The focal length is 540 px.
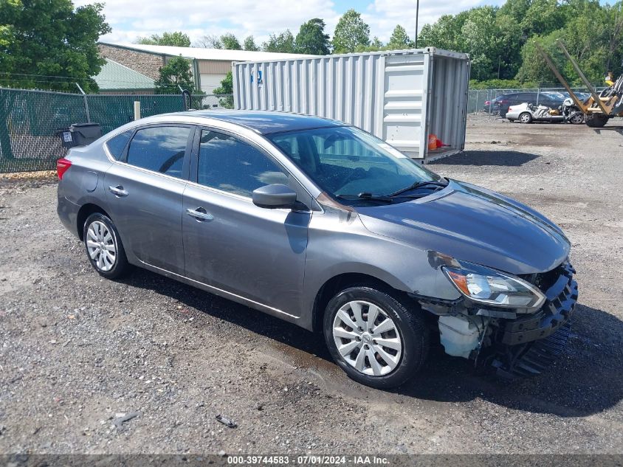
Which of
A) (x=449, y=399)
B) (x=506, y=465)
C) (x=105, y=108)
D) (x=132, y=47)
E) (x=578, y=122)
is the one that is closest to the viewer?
(x=506, y=465)

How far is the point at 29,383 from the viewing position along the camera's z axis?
3.72 m

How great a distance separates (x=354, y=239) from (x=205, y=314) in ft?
6.18

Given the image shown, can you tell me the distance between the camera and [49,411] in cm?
341

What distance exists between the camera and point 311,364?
4.01 m

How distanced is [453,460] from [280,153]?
7.78 ft

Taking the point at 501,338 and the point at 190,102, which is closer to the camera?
the point at 501,338

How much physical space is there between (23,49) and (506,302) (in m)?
23.3

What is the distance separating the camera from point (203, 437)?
3.16 metres

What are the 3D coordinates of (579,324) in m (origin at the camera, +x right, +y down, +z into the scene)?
(2.27, 0.77, 4.60)

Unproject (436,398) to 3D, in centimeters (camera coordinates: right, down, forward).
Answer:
(83, 109, 359)

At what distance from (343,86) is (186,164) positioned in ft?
30.6

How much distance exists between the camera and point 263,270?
4020 mm

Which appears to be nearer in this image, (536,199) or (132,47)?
(536,199)

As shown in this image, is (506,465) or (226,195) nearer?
(506,465)

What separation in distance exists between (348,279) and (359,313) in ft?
0.84

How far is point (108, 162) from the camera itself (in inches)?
206

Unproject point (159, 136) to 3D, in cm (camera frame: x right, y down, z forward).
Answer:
(-139, -88, 494)

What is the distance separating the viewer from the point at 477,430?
3.24m

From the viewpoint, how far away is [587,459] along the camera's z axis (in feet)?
9.76

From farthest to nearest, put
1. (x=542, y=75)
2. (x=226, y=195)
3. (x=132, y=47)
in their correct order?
1. (x=542, y=75)
2. (x=132, y=47)
3. (x=226, y=195)

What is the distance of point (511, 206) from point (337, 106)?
9.52 meters

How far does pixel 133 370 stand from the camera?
3890mm
